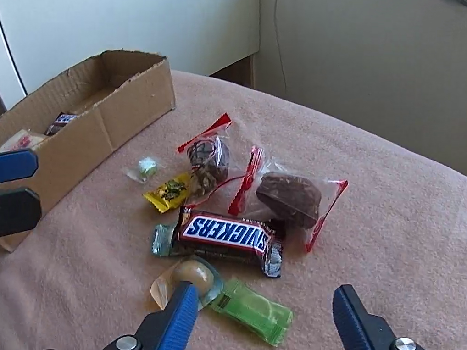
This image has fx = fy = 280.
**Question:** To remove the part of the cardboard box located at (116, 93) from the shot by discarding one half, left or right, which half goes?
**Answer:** left

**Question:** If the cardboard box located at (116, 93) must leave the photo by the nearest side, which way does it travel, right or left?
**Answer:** left

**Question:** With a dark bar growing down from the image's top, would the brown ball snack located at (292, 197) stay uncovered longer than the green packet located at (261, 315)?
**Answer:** no

